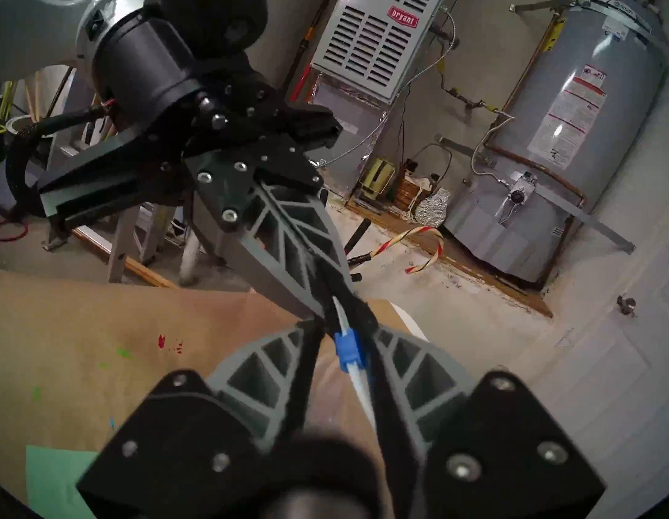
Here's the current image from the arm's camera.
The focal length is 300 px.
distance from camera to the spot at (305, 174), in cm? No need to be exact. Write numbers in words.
Sixteen centimetres.
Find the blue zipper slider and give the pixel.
(349, 351)
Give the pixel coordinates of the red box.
Not in this picture.
